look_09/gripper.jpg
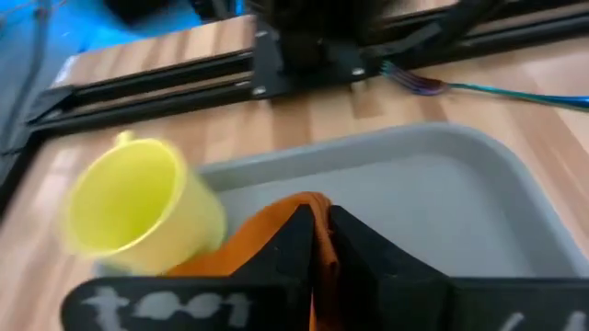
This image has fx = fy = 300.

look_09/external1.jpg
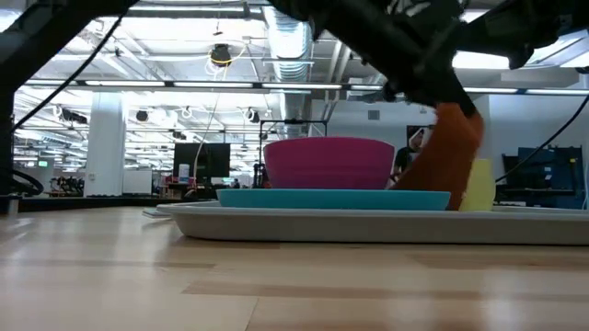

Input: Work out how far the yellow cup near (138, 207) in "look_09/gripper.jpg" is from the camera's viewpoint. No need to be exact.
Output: Roughly 25 cm from the viewpoint.
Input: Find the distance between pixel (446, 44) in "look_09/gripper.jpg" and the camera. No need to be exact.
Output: Looks like 31 cm.
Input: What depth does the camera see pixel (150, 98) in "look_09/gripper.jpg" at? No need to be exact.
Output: It's about 37 cm away.
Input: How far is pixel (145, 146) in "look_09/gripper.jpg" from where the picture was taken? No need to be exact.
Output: Approximately 22 cm.
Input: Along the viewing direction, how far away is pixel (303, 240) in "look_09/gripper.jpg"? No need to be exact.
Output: I'd estimate 8 cm.
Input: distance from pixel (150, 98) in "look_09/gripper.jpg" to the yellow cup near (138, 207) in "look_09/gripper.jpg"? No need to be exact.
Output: About 18 cm.
